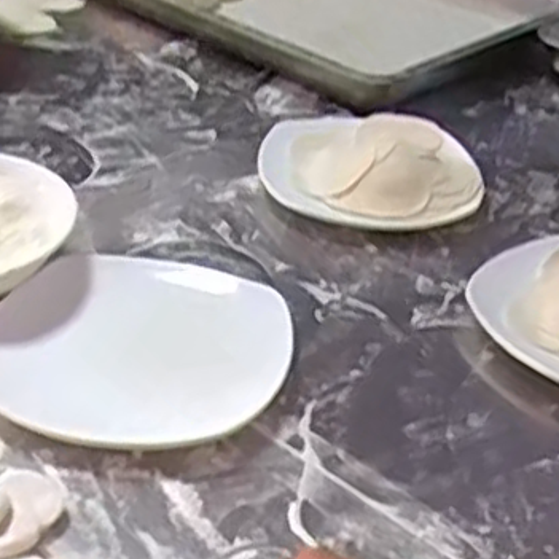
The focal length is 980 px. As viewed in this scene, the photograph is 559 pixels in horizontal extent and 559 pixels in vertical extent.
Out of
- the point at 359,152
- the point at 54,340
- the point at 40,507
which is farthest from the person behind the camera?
the point at 359,152

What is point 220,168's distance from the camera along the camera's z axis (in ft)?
2.739

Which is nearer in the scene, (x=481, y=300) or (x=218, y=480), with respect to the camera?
(x=218, y=480)

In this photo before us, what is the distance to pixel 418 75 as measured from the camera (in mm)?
915

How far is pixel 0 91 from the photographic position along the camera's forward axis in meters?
0.947

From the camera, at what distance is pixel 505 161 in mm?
882

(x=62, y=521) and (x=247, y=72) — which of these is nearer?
(x=62, y=521)

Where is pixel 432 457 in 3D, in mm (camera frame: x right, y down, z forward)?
(89, 104, 565)

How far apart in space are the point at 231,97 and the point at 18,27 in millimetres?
256

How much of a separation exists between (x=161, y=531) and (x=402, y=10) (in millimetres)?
890

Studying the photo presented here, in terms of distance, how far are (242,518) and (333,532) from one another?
48 millimetres

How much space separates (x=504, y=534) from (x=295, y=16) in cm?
86.9

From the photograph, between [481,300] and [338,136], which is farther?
[338,136]

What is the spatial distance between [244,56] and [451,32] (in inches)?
12.26

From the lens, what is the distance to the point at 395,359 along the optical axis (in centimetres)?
63.7

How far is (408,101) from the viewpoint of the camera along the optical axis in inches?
36.39

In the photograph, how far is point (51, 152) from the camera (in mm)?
832

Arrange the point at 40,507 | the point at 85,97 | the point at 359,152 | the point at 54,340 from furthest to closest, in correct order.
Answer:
the point at 85,97 → the point at 359,152 → the point at 54,340 → the point at 40,507

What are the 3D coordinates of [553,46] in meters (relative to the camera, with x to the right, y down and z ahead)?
(0.290, -0.246, 1.031)

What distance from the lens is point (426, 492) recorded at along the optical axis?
54.2cm

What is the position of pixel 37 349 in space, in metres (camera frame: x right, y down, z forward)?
(-0.142, 0.041, 0.587)

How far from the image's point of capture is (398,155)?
2.636ft

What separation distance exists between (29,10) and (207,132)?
33.1 centimetres
